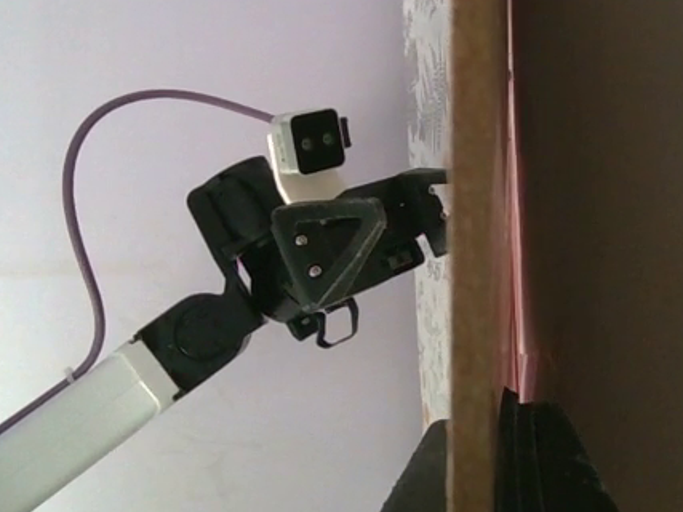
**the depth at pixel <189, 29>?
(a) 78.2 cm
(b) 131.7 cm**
(a) 78.2 cm

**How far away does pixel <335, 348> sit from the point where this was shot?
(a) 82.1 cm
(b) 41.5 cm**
(a) 82.1 cm

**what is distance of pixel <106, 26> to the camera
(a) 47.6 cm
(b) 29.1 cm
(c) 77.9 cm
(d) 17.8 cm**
(c) 77.9 cm

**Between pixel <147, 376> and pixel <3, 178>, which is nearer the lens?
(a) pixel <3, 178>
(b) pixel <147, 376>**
(b) pixel <147, 376>

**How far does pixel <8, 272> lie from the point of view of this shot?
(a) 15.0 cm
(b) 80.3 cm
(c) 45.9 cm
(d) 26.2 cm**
(b) 80.3 cm

